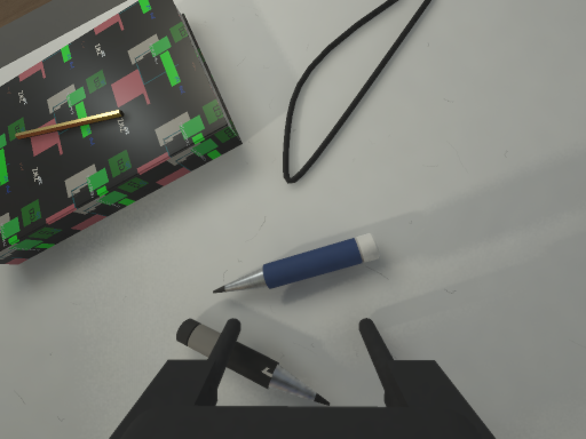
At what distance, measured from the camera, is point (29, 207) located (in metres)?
0.165

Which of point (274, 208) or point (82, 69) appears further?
point (82, 69)

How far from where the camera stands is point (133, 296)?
0.164 m

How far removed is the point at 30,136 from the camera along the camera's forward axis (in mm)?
175

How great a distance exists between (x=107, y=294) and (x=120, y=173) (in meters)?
0.078

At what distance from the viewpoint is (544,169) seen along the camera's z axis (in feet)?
0.434

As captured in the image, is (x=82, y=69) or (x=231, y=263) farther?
(x=82, y=69)

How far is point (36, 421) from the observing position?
16.0cm

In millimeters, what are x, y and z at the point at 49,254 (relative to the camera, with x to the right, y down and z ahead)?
(-170, 24, 183)

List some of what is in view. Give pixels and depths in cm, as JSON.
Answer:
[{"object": "book", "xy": [112, 152], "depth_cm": 16.1}, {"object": "marker", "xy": [246, 361], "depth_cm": 13.0}]

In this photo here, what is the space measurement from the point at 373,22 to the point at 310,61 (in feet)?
0.152

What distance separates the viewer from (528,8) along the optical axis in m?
0.150

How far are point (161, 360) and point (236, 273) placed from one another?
0.217ft

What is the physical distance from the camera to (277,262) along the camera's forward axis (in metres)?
0.138

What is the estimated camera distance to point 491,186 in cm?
13.5

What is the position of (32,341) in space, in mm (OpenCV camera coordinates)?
(-171, 80, 172)

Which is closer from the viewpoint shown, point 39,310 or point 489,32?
point 489,32

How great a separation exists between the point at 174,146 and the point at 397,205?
13.1cm
